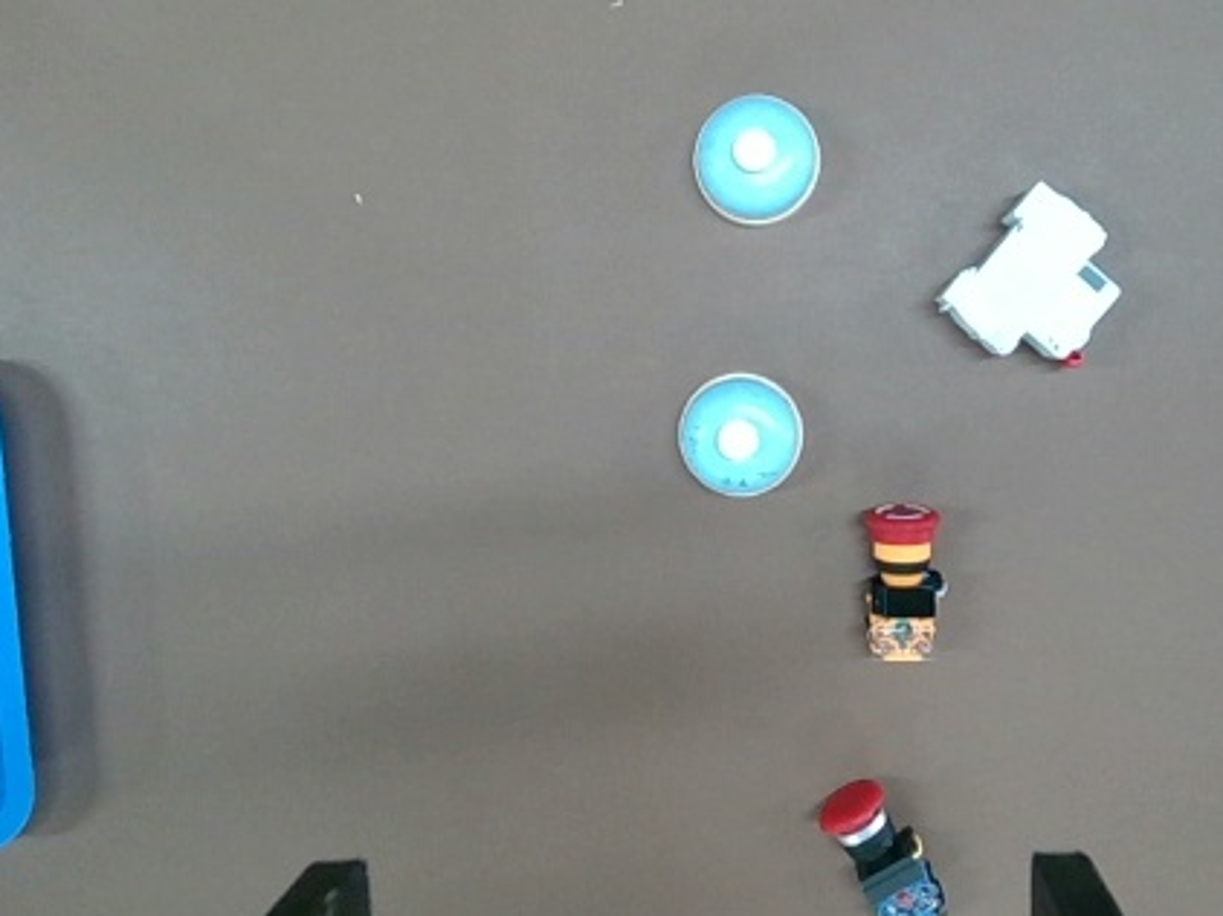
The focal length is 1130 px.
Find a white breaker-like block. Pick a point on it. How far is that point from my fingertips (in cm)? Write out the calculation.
Where the fingertips would meet: at (700, 876), depth ≈ 16.4 cm
White breaker-like block: at (1041, 291), depth ≈ 54.6 cm
Forward = object depth - fingertip depth = 54.6 - 16.4 = 38.2 cm
Right of the fingertips ≈ 14.1 cm
Down from the fingertips ≈ -14.6 cm
Straight-line distance = √(forward² + right² + down²) = √(38.2² + 14.1² + (-14.6)²) = 43.3 cm
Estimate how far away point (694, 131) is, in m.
0.58
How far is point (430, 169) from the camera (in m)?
0.58
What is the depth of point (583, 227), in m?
0.58
